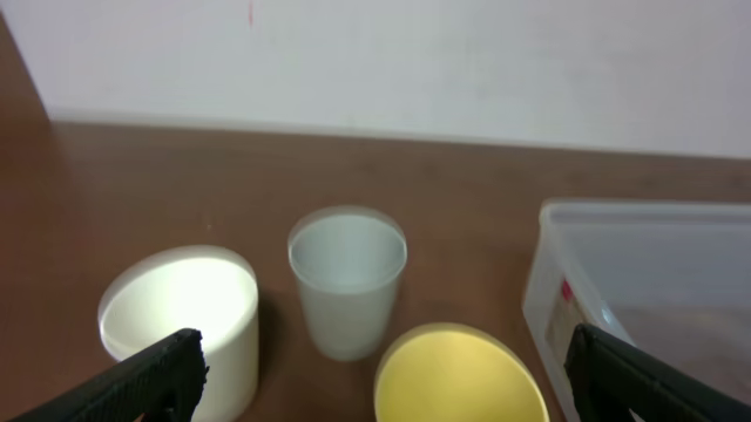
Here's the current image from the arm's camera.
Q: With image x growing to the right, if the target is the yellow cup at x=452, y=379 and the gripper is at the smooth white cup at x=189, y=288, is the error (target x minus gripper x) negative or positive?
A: positive
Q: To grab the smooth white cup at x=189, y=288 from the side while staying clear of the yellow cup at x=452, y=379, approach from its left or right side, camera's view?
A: left
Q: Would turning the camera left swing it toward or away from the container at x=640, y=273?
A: away from
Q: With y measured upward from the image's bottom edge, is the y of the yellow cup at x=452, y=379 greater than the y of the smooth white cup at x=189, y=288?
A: no
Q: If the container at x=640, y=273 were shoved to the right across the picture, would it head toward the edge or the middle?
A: the edge
